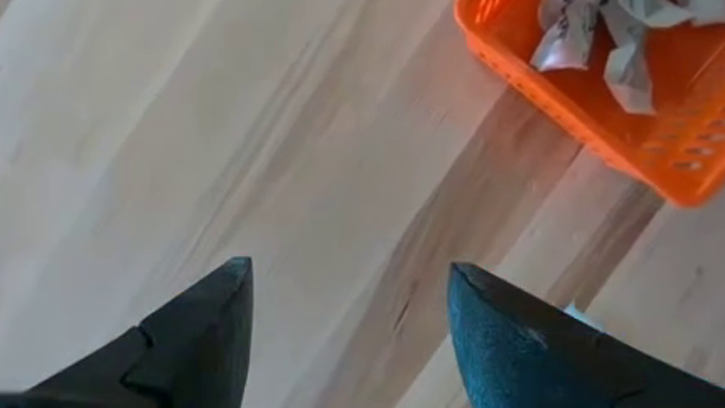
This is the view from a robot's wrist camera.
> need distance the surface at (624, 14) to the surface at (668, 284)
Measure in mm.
123 mm
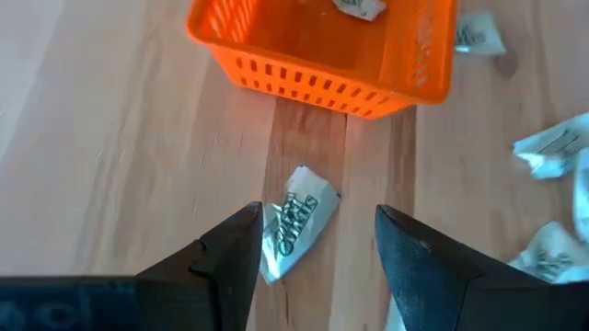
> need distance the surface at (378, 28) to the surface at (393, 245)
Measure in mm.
159 mm
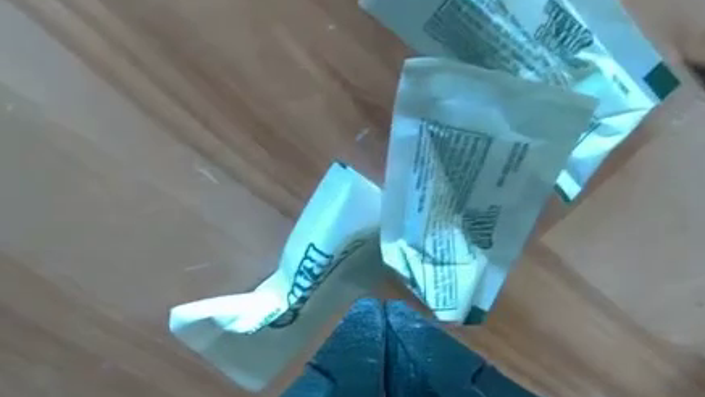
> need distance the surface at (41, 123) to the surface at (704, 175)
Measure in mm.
147 mm
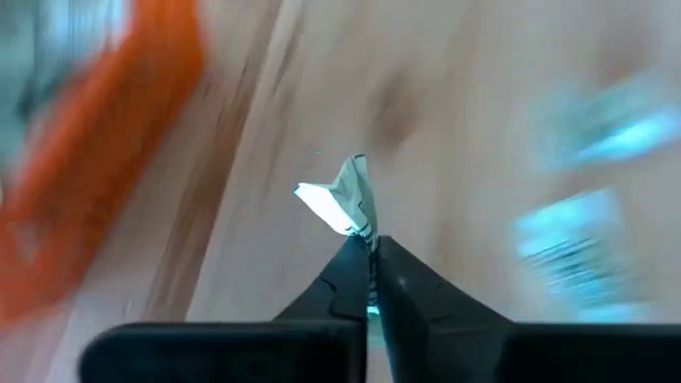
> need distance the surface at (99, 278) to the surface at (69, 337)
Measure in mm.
23 mm
